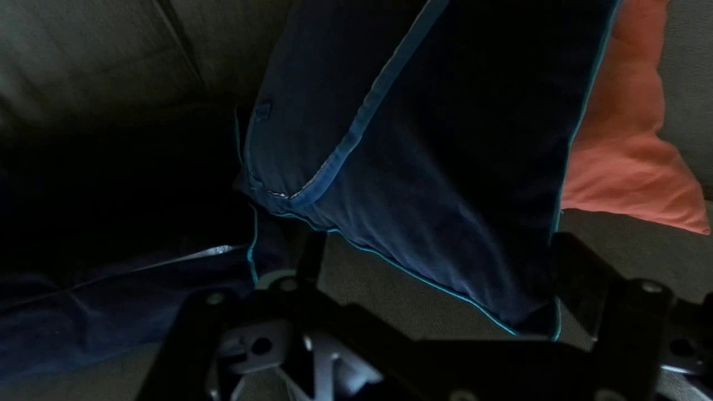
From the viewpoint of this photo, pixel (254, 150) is 47.5 centimeters away.
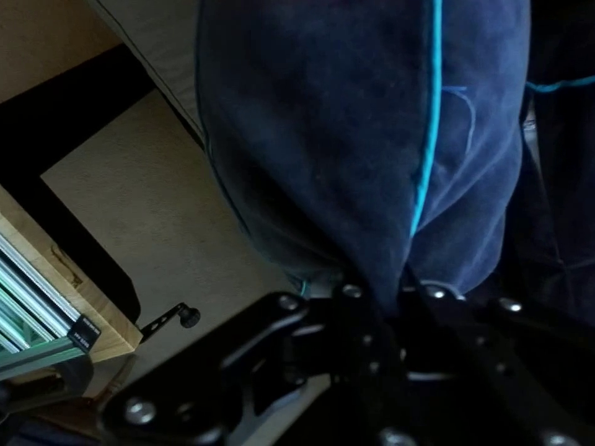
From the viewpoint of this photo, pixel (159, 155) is 131.2 centimeters away.
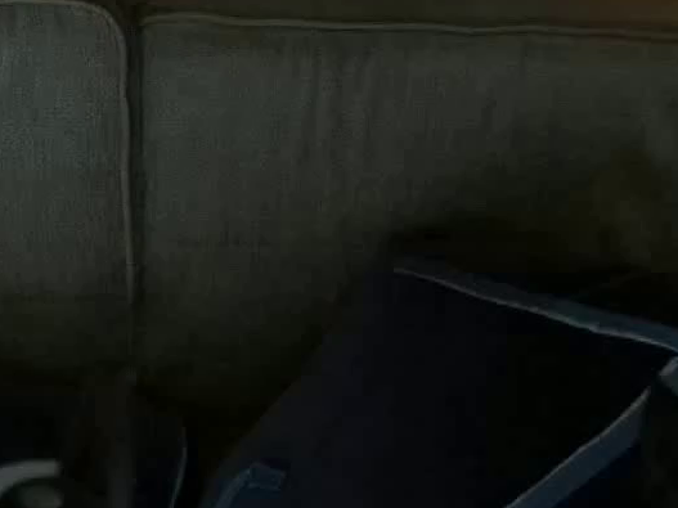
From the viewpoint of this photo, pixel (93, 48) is 78.3 centimeters away.
